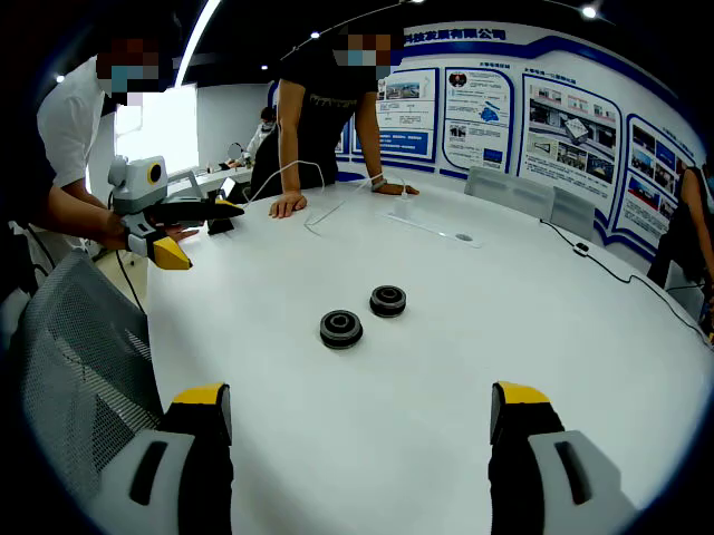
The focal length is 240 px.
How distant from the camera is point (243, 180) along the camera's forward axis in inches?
71.12

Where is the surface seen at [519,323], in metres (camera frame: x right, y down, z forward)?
(0.209, 0.063, 0.259)

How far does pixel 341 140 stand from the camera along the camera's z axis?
2.700 meters

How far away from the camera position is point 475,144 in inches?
66.61

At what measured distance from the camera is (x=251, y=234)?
49.2cm

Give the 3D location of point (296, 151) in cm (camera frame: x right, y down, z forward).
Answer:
(-20.8, -39.8, 65.5)

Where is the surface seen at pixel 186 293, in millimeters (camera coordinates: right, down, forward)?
(-272, 27, 294)

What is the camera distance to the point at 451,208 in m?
0.715

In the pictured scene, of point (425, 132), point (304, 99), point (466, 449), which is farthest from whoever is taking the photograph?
point (425, 132)

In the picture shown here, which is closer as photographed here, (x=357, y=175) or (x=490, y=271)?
(x=490, y=271)

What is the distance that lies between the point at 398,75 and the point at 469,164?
4.040 feet

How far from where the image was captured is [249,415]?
15.7 cm

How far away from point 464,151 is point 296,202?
6.130 feet

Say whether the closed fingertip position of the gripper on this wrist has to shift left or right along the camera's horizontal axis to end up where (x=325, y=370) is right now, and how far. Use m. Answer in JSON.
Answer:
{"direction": "left", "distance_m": 0.038}

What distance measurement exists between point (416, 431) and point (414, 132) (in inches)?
98.80

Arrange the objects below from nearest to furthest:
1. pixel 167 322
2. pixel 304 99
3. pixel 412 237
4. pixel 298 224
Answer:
pixel 167 322 < pixel 412 237 < pixel 298 224 < pixel 304 99

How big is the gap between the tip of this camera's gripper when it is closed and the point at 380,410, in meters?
0.069

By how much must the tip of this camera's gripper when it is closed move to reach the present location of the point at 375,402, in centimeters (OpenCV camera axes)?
(0.8, 4.5, 5.3)

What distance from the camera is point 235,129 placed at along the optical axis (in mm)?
3220

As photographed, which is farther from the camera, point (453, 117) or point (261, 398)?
point (453, 117)

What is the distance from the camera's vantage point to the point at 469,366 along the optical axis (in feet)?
0.685

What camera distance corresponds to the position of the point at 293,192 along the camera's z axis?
679 millimetres

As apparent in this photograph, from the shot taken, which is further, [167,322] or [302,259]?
[302,259]

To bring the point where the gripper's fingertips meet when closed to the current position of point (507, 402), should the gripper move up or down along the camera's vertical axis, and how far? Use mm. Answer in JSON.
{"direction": "up", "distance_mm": 17}

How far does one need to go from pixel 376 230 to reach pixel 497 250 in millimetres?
275

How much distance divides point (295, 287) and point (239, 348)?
124mm

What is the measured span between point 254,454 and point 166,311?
0.252 meters
